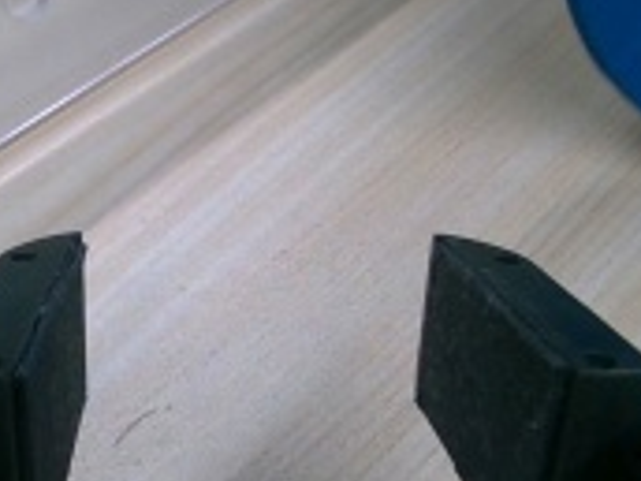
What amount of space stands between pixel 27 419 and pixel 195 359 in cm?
7.5

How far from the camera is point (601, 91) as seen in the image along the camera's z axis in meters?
0.20

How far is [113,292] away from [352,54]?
85 millimetres

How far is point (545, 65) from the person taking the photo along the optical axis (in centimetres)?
20.2

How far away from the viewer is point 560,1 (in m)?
0.22

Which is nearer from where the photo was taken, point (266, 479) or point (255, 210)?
point (266, 479)

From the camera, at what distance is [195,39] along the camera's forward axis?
199 mm

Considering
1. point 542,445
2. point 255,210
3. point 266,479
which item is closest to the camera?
point 542,445

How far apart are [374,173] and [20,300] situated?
104 mm

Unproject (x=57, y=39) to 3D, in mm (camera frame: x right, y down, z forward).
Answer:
(-55, -42, 167)

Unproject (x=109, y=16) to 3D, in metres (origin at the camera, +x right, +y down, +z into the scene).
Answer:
(-0.046, -0.049, 0.176)

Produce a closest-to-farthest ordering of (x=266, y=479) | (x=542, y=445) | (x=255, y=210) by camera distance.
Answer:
(x=542, y=445), (x=266, y=479), (x=255, y=210)

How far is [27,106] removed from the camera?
17.1 centimetres

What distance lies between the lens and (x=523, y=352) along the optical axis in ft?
0.27

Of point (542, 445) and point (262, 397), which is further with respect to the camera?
point (262, 397)

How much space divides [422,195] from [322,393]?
51 millimetres

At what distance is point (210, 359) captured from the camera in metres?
0.15

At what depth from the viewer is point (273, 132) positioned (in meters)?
0.18

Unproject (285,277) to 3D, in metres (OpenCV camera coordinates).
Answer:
(-0.007, 0.007, 0.158)

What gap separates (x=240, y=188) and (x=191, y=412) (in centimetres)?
5.2

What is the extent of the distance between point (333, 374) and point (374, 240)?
0.03m

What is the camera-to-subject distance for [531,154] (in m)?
0.18

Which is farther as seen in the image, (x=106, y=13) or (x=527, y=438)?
(x=106, y=13)
